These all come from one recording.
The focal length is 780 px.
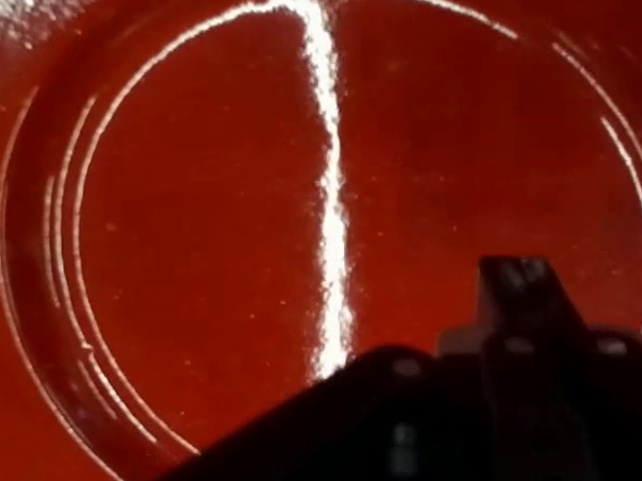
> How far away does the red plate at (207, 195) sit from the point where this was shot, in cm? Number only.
21.0
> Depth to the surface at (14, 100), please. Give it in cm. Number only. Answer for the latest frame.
19.9
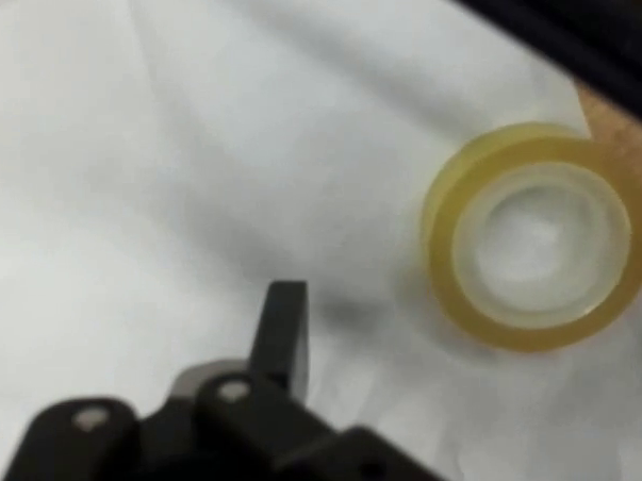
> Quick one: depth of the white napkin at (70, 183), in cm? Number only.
16.3
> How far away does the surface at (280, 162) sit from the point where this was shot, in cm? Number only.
16.2
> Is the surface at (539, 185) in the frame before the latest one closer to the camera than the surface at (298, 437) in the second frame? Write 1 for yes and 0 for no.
0
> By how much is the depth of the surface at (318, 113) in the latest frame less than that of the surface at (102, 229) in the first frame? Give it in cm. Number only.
6.1
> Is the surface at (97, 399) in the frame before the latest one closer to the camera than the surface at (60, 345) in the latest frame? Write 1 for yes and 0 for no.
0
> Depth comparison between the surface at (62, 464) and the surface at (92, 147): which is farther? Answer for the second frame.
surface at (92, 147)
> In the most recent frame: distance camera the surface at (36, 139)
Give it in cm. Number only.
16.0
